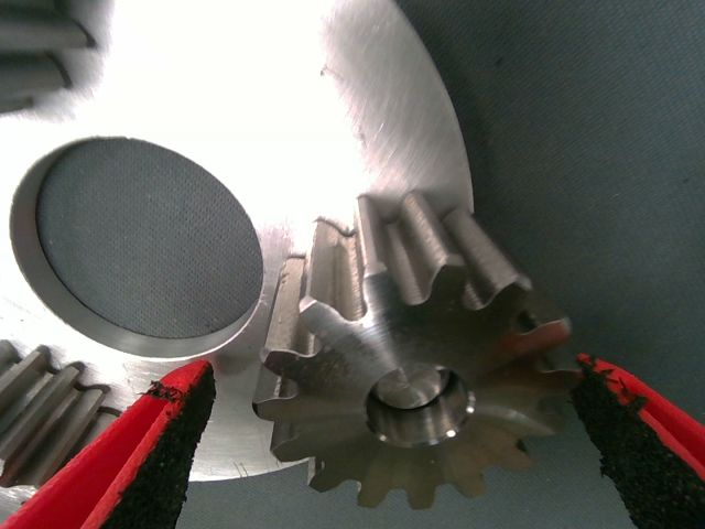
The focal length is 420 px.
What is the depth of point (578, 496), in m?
0.134
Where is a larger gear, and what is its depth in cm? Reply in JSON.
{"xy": [368, 393], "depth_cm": 7.0}
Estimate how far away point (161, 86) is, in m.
0.073
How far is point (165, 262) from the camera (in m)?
0.094
